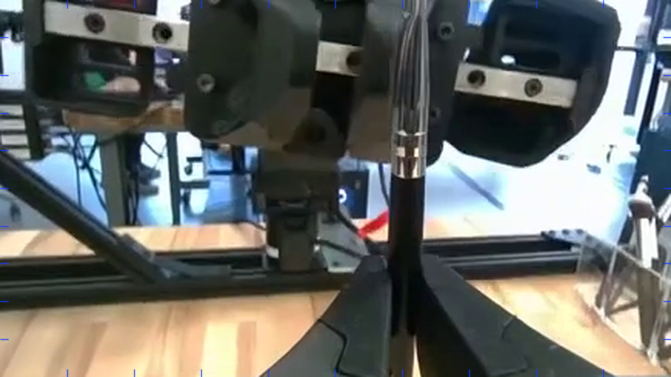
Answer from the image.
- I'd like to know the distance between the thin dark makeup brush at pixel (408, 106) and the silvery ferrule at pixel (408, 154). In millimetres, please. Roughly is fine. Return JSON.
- {"answer_mm": 9}
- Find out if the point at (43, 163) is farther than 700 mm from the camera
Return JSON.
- {"answer": true}
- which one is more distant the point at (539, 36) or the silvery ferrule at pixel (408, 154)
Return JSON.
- {"answer": "point at (539, 36)"}
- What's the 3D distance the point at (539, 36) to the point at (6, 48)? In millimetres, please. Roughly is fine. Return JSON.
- {"answer_mm": 1844}
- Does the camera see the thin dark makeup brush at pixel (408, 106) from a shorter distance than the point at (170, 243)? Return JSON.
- {"answer": true}
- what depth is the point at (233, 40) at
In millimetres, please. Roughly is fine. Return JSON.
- {"answer_mm": 138}
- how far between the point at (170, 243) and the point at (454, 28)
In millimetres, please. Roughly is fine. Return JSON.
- {"answer_mm": 528}
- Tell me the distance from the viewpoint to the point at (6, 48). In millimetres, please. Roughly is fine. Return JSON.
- {"answer_mm": 1606}
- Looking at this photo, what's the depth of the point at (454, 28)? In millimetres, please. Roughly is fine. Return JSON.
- {"answer_mm": 144}
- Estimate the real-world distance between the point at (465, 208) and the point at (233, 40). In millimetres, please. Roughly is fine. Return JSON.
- {"answer_mm": 2926}
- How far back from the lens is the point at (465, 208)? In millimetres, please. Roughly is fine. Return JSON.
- {"answer_mm": 2947}
